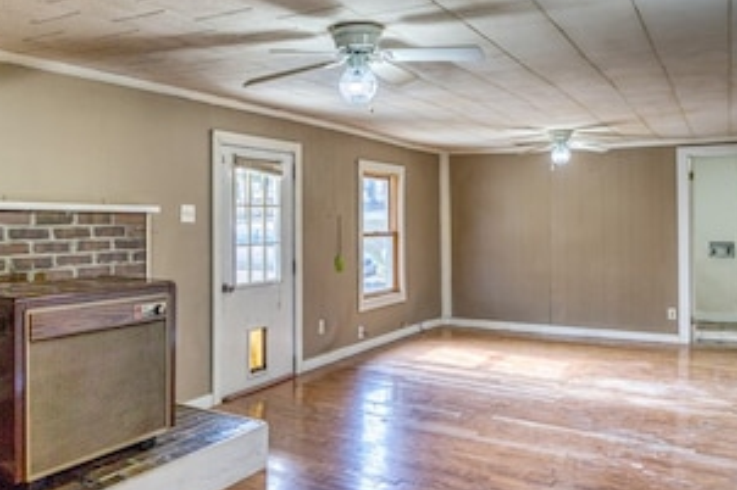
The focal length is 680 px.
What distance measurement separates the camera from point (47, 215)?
3570mm

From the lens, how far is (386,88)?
443cm

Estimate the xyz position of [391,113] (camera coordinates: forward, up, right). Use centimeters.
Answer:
(552, 108, 17)

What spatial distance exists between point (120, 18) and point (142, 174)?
1605 mm

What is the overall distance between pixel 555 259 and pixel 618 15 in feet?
18.0

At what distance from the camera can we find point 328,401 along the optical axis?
16.9 feet

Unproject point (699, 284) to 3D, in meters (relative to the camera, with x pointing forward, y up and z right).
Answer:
(9.06, -0.48, 4.17)

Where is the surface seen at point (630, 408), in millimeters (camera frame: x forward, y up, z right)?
(5120, -1168, 1864)

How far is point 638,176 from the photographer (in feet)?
25.3

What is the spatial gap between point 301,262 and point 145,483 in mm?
3047

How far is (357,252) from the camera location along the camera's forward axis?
690cm

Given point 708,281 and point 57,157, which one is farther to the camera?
point 708,281

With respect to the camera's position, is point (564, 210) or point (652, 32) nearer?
point (652, 32)

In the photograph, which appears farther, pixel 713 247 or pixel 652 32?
pixel 713 247

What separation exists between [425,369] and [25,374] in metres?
4.14

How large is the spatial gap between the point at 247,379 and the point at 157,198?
168cm

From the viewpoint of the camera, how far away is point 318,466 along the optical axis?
383cm

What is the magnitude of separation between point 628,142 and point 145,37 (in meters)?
5.76

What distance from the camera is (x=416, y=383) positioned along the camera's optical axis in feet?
18.8

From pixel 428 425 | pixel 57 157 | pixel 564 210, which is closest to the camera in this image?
pixel 57 157

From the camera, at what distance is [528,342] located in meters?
7.73

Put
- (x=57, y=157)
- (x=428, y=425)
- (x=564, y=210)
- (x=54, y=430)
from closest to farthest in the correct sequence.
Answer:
(x=54, y=430), (x=57, y=157), (x=428, y=425), (x=564, y=210)

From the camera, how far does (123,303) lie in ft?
10.1
